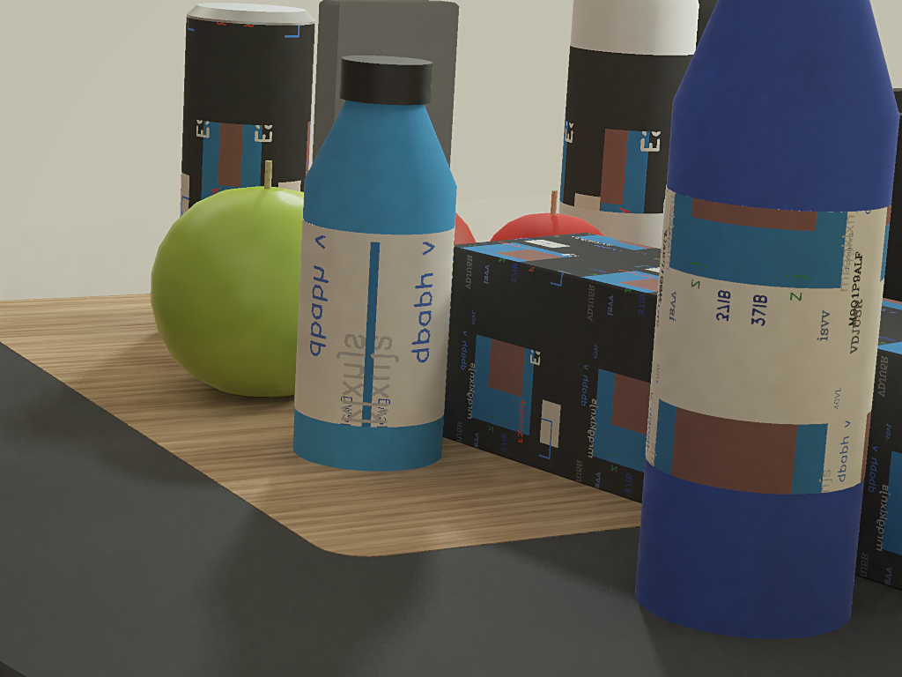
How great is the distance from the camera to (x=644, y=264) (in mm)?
757

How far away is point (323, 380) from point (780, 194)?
0.696 ft

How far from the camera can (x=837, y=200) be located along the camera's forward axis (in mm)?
573

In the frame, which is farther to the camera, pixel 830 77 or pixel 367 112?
pixel 367 112

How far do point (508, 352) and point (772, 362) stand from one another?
0.610 feet

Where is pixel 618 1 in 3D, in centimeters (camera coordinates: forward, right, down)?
(104.1, 7.8, -15.7)

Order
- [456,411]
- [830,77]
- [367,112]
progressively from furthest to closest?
[456,411], [367,112], [830,77]

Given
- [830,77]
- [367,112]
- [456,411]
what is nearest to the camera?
[830,77]

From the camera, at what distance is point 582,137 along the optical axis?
1061 mm

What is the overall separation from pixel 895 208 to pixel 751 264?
0.223 m

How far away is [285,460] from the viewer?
2.435 feet

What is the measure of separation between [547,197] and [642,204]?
5889mm

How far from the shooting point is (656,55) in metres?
1.045

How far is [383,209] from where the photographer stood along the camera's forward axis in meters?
0.717

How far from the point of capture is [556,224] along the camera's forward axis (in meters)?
0.929

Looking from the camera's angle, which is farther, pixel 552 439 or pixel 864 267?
pixel 552 439

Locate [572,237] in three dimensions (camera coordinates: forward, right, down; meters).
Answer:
(0.804, 0.044, -0.036)

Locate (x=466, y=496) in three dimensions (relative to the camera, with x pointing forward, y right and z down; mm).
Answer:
(712, 5, 50)

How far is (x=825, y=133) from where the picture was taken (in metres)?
0.568

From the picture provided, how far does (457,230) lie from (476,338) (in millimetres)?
140

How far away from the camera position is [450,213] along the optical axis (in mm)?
734

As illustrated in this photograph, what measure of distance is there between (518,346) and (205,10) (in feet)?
0.796
